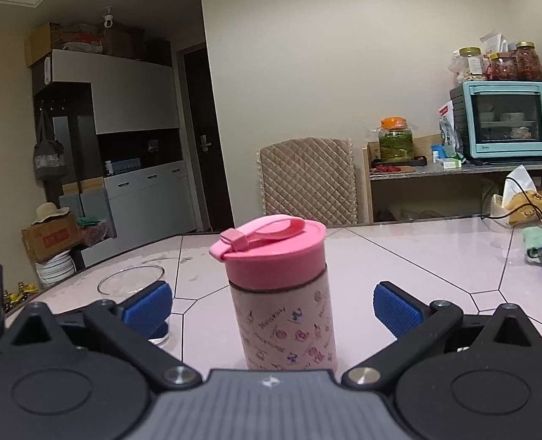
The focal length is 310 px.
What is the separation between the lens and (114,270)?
61.2 cm

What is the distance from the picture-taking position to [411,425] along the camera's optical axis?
3.8cm

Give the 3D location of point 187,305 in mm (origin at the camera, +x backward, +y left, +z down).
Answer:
(-434, 120, 124)

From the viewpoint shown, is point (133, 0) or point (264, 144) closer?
point (264, 144)

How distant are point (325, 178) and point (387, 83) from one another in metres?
0.505

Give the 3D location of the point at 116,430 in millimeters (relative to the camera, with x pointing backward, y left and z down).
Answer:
(-36, 24, 33)

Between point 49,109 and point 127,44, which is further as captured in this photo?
point 127,44

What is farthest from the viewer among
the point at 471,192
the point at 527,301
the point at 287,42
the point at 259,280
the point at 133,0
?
the point at 133,0

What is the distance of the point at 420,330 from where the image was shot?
7.3 centimetres

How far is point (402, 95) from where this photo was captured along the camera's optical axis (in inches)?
46.69

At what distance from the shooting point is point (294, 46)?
4.240 feet

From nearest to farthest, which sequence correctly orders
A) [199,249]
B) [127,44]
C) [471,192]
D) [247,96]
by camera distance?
1. [199,249]
2. [471,192]
3. [247,96]
4. [127,44]

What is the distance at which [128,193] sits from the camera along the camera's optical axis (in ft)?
7.758

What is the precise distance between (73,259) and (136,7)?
204.3 centimetres

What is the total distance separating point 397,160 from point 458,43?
2.094ft

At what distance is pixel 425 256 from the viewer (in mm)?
460

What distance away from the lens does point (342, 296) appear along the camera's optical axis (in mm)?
400

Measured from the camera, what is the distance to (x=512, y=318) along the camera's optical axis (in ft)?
0.230

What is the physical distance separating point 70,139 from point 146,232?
3.416 feet

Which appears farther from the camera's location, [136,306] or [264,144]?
[264,144]

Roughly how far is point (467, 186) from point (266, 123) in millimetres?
961

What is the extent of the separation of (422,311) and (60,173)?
2.516 meters

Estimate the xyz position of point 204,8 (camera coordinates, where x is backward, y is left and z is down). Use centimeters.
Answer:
(-137.1, 35.9, -112.6)
